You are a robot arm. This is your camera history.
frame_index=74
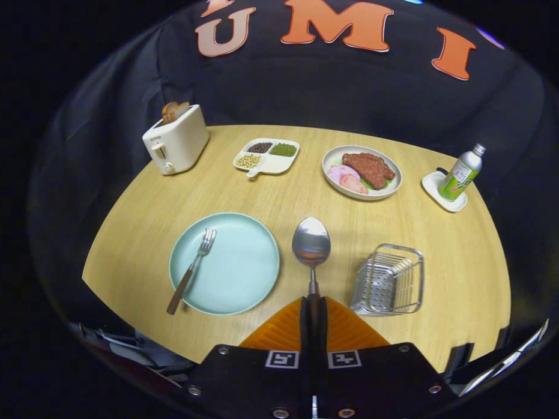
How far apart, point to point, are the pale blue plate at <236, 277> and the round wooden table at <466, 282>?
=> It comes to 45.0 cm.
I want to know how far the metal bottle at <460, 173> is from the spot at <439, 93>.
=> Somewhere around 41.6 cm.
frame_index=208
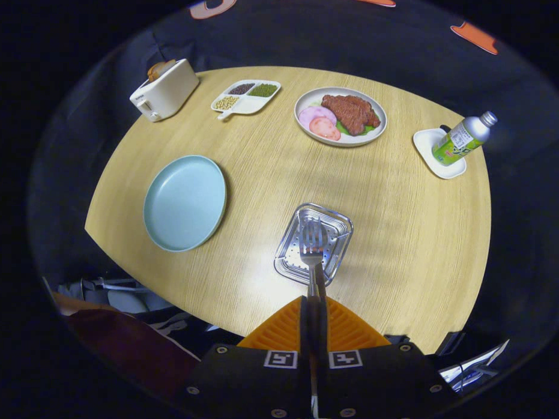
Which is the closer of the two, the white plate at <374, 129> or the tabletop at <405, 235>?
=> The tabletop is the nearer one.
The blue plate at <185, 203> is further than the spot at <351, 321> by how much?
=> Around 27.6 cm, I think.
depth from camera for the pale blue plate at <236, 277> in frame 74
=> It's 31.2 cm away.
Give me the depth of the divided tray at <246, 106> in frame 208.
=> Approximately 40.8 cm.
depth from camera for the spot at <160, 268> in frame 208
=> It's 34.6 cm away.
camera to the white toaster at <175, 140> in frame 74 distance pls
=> The depth is 43.6 cm.
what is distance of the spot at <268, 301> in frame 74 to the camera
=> It's 28.3 cm away.
